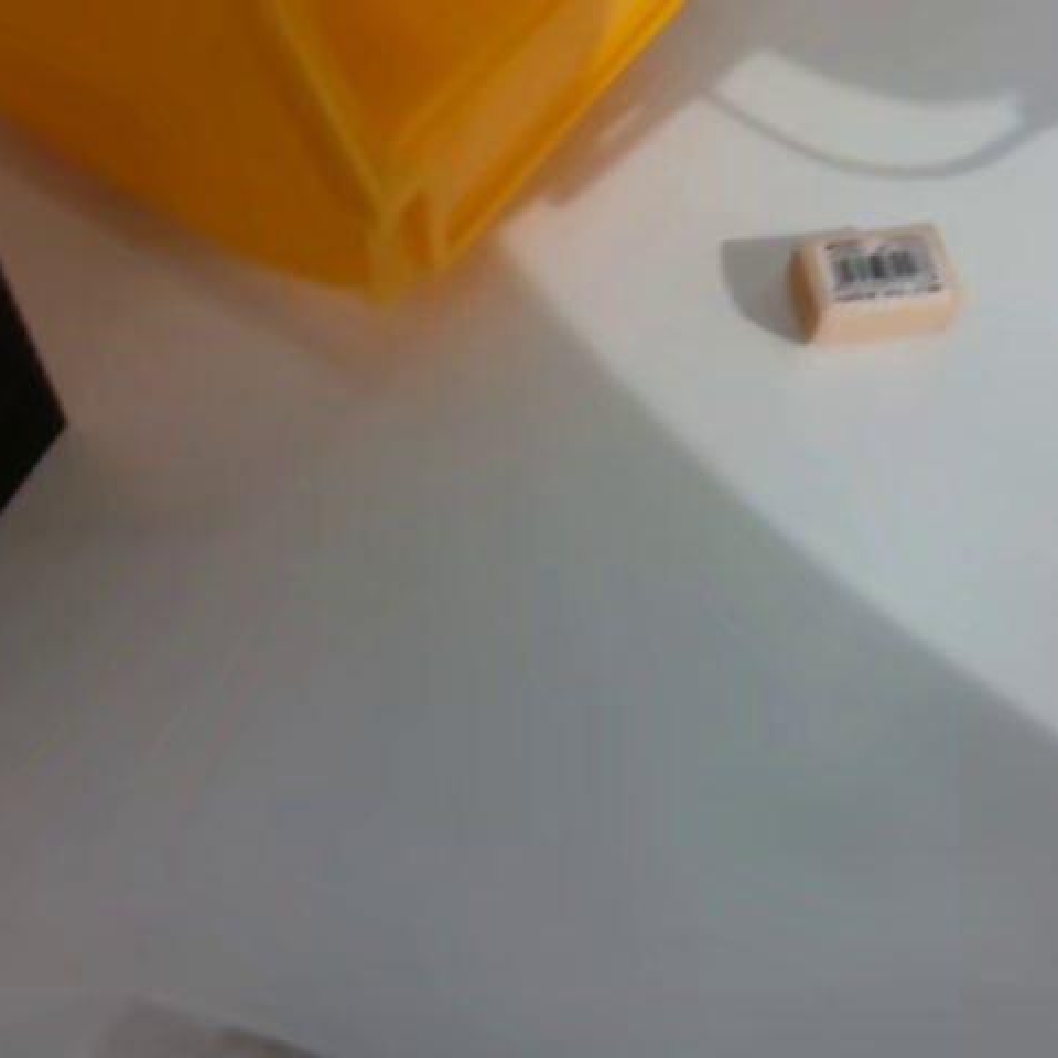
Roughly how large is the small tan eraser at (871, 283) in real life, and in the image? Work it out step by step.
Physical size ≈ 3.5 cm
Edge pixels: (791, 293), (955, 274)
Size in pixels = sqrt((955 - 791)^2 + (293 - 274)^2) = 165 px
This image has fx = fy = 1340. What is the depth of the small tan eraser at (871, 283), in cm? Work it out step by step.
Depth = focal length * physical size / size in pixels = 1340 * 3.5 / 165 = 28.4 cm
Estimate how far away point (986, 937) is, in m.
0.24
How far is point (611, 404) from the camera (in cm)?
28.5
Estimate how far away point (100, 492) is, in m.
0.27
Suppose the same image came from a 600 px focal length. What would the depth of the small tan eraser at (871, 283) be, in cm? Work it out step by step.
Depth = focal length * physical size / size in pixels = 600 * 3.5 / 165 = 12.7 cm
